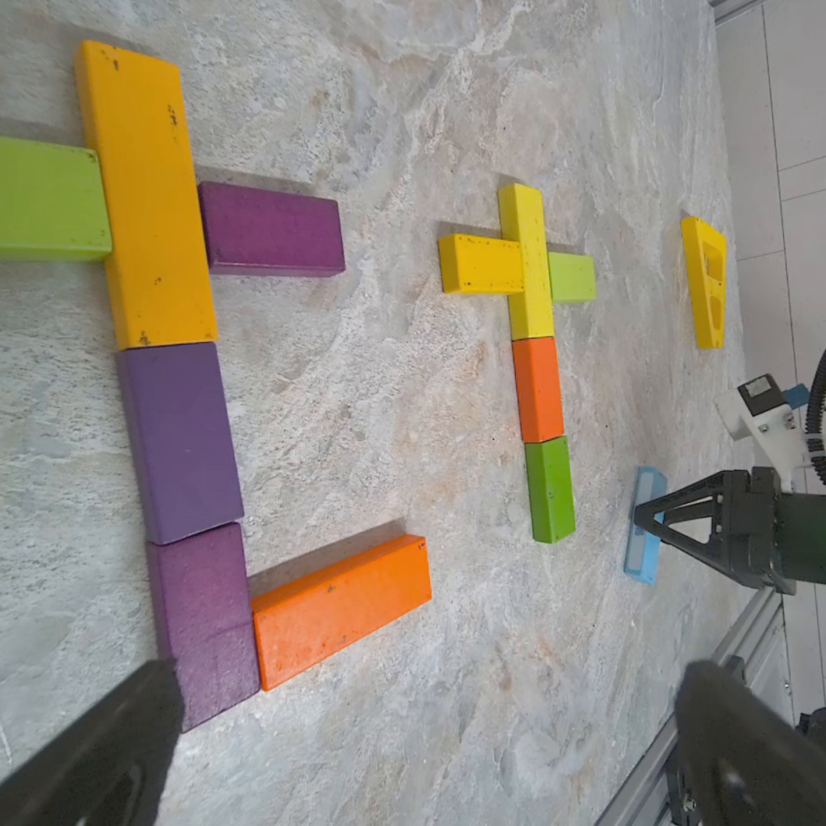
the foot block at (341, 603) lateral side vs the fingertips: left
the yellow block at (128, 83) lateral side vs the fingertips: left
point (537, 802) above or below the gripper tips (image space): below
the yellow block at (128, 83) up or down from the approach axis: up
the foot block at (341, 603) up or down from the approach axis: down
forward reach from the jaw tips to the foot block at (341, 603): 8.9 centimeters
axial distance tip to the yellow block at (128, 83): 12.7 centimeters
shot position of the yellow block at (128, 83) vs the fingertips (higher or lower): higher
